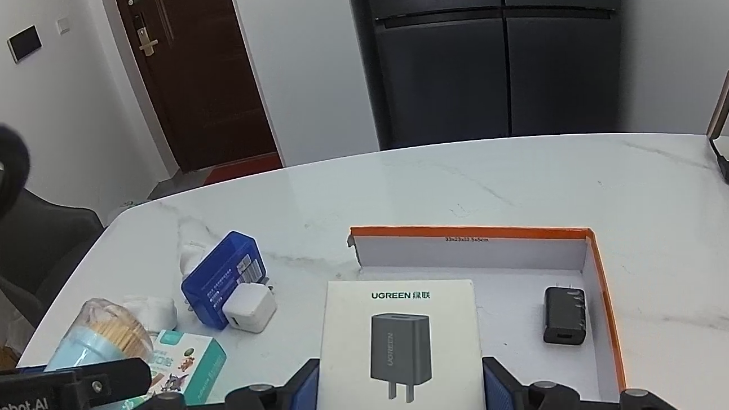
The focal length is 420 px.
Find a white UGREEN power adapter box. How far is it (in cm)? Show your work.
Pixel: (401, 384)
Opposite edges: (319, 382), (482, 380)
Span in pixels = √((482 - 319)² + (382 - 380)²) = 163 px
True span ≈ 5.0 cm
Distance = focal length · true span / span in pixels = 420 · 5.0 / 163 = 12.9 cm
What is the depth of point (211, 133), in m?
2.246
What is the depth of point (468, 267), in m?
0.402
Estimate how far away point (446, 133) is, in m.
1.385
